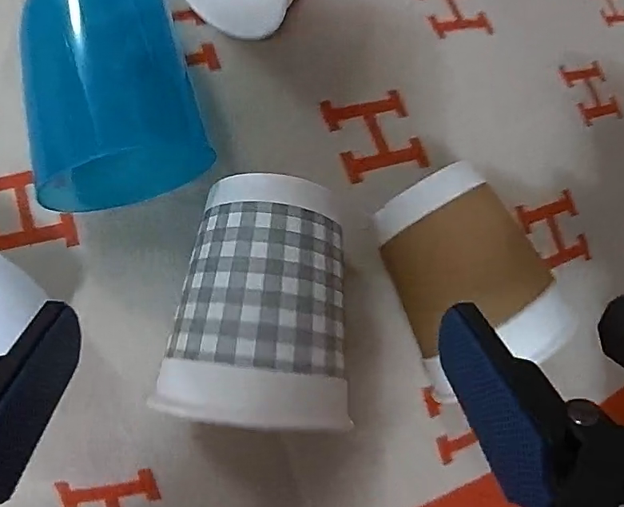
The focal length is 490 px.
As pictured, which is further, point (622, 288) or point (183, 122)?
point (622, 288)

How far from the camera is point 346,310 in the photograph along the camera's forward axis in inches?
8.79

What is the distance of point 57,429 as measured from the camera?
185mm

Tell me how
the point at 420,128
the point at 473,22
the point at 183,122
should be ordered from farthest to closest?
the point at 473,22 > the point at 420,128 > the point at 183,122

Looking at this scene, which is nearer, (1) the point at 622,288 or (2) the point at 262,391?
(2) the point at 262,391

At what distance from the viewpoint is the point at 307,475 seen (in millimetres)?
208

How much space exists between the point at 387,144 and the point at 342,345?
115 mm

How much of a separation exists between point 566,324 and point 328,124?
144 millimetres

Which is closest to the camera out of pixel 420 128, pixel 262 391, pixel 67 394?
pixel 262 391

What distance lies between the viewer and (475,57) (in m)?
0.26

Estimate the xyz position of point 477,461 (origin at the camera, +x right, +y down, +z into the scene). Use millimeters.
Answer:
(86, 109, 228)

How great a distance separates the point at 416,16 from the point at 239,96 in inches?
4.72

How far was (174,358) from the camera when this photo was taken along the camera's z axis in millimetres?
154

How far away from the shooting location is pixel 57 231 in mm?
198

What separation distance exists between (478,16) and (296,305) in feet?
0.75

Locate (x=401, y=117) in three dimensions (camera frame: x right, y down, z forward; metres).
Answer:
(0.047, -0.069, 0.245)

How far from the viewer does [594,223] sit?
0.876 ft

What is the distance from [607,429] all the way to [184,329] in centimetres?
12.6

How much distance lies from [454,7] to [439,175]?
0.15 meters

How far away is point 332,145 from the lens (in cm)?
23.4

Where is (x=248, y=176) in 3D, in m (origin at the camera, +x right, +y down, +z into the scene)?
(-0.023, -0.027, 0.171)

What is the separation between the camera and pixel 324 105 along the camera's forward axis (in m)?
0.24

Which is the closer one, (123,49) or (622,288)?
(123,49)
